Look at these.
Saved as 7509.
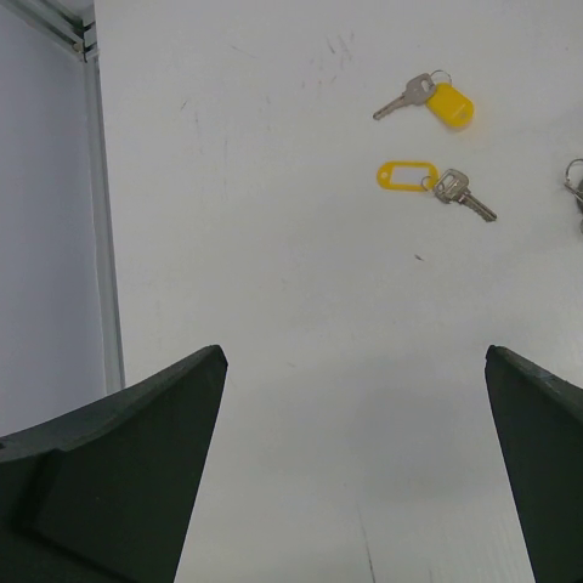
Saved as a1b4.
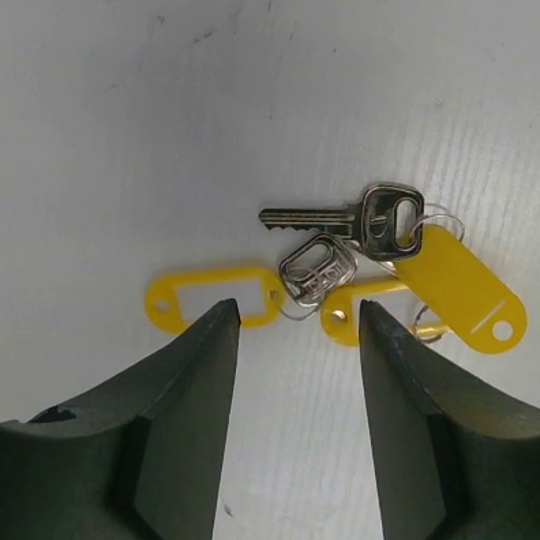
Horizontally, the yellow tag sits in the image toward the right.
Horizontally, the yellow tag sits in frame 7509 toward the right.
